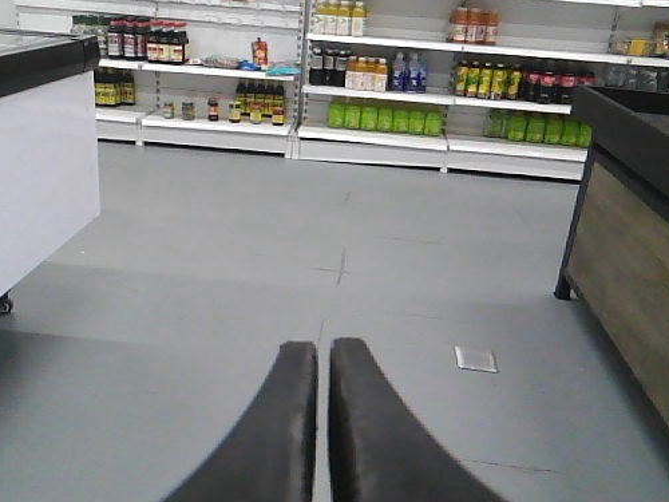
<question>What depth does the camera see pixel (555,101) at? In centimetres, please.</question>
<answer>387 cm</answer>
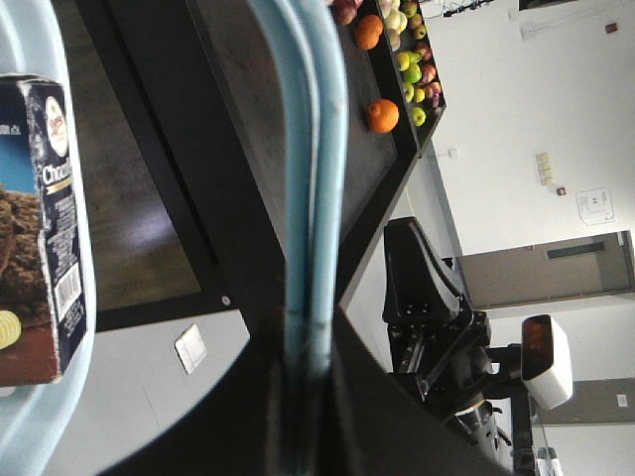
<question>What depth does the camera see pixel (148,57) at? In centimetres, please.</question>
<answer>60 cm</answer>
